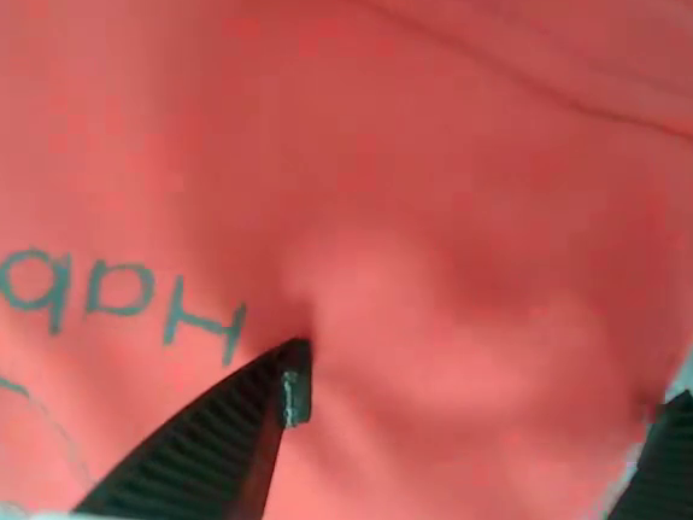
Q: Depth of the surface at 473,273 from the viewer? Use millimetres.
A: 121 mm
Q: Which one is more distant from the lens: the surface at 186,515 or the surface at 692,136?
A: the surface at 692,136
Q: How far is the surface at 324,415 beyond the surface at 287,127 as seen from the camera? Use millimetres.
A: 21 mm
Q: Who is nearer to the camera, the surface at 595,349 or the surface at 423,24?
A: the surface at 423,24
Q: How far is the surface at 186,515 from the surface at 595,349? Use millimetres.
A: 94 mm
